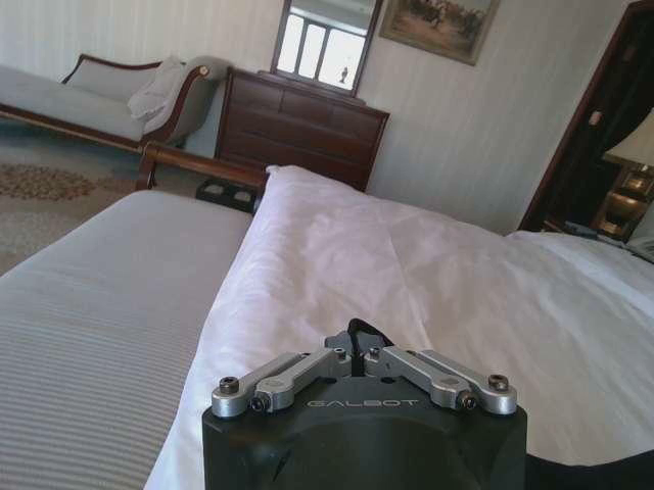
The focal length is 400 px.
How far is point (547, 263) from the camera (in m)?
1.380
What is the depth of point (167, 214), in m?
1.284
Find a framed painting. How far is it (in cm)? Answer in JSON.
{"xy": [448, 28], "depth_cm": 303.8}
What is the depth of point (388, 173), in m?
3.471
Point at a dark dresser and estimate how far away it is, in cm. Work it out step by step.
Position in the image: (278, 121)
Endpoints: (223, 111), (377, 149)
Apparent size = sqrt((377 - 223)^2 + (149 - 111)^2) = 159 px
Actual size: about 112.0 cm
Distance from the camera = focal length * actual size / apparent size = 400 * 112.0 / 159 = 281.8 cm
